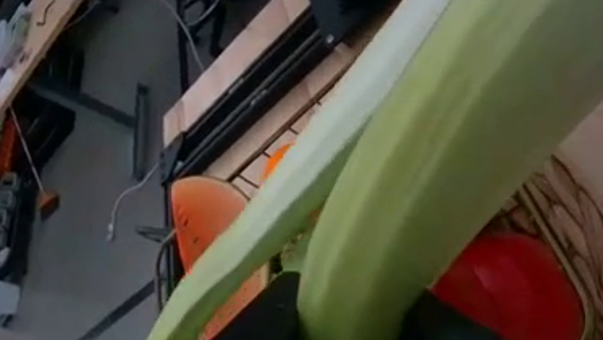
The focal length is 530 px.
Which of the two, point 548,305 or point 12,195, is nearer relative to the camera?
point 548,305

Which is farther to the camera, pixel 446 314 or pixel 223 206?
pixel 223 206

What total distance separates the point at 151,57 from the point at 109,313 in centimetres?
163.2

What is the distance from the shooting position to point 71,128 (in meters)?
4.108

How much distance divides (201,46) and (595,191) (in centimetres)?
273.2

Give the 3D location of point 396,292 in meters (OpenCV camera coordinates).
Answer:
(0.015, 0.020, 0.083)

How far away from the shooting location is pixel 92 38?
4514 mm

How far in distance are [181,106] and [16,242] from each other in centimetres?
363.5

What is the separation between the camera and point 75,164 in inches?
148.40

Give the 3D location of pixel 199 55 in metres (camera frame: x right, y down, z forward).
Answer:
(-0.552, -0.613, 2.884)

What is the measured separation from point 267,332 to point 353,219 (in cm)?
2.2

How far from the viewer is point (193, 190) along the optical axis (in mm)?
376

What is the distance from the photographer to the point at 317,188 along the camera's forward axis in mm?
100

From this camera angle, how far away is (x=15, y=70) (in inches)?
94.34

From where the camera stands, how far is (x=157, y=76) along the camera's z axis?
3196mm

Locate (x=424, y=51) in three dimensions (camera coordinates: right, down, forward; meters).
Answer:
(0.019, -0.018, 0.083)

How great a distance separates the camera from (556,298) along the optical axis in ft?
0.882

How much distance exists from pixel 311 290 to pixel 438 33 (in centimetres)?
4.5

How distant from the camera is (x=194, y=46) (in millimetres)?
2923

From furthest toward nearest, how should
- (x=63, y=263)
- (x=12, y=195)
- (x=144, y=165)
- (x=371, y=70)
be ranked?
1. (x=12, y=195)
2. (x=63, y=263)
3. (x=144, y=165)
4. (x=371, y=70)

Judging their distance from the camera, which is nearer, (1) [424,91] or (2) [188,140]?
(1) [424,91]

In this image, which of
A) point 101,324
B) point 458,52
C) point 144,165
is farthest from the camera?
point 144,165

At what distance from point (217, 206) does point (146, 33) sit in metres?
3.515
